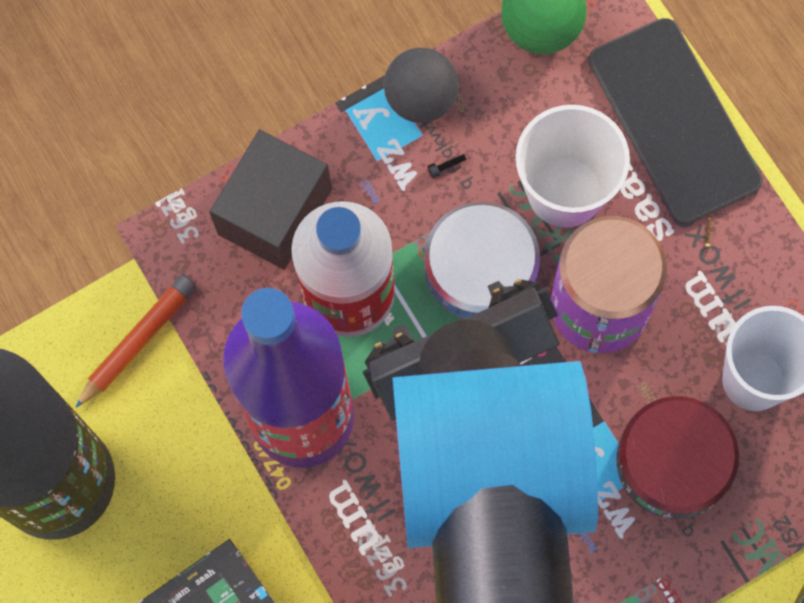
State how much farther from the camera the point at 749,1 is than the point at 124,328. 100 centimetres
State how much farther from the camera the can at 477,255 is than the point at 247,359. 21 centimetres
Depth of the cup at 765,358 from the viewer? 136 centimetres
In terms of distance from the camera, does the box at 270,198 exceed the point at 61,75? no
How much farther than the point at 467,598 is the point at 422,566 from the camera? 39 centimetres
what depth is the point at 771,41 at 237 centimetres
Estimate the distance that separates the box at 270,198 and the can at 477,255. 16 centimetres
